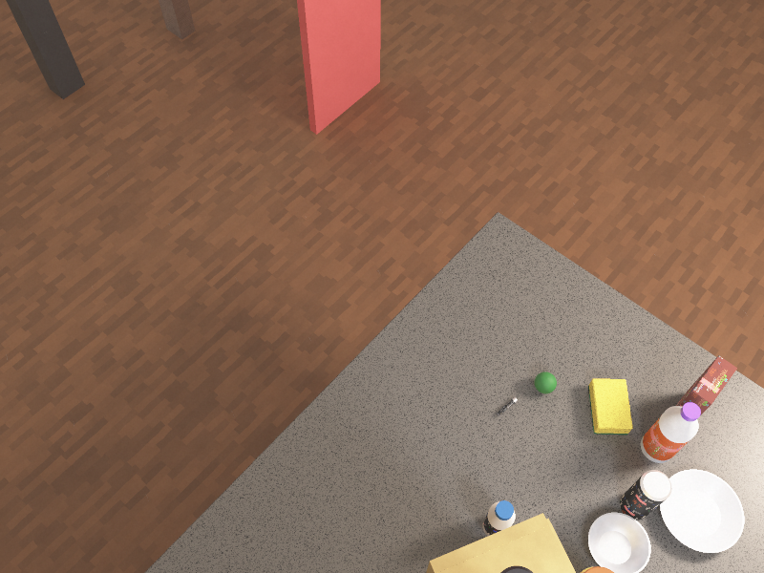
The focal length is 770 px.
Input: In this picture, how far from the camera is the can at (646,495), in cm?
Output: around 129 centimetres
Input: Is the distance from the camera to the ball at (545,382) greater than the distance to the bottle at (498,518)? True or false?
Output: true
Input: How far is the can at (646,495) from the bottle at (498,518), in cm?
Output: around 25 centimetres
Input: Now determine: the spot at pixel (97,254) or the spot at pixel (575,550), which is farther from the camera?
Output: the spot at pixel (97,254)
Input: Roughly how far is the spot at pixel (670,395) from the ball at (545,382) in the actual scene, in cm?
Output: around 26 centimetres
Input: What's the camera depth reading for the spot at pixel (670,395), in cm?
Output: around 152 centimetres
